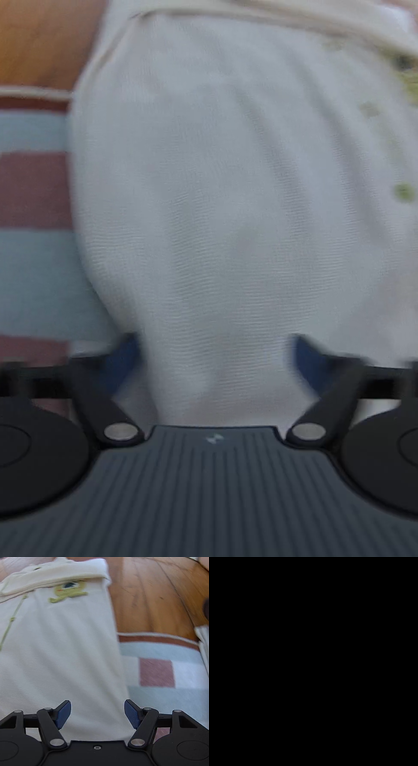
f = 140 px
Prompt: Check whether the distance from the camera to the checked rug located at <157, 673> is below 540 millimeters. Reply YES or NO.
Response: YES

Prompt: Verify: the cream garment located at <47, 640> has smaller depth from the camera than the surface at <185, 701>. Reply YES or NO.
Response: NO

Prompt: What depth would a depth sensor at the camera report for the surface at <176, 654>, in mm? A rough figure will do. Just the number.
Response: 247

